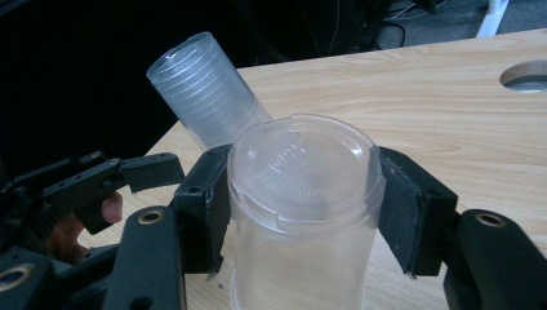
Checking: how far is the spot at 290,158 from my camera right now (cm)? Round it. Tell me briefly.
The spot at 290,158 sits 9 cm from the camera.
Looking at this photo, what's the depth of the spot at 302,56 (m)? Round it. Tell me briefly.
Seen from the camera, the spot at 302,56 lies at a depth of 1.54 m.
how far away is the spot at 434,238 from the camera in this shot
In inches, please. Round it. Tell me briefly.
The z-distance from the camera to the spot at 434,238 is 3 in.
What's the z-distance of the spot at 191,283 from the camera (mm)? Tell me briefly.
The spot at 191,283 is at a depth of 283 mm.
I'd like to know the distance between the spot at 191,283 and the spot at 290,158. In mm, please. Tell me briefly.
The distance of the spot at 191,283 from the spot at 290,158 is about 247 mm.
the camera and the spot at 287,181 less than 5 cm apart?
no
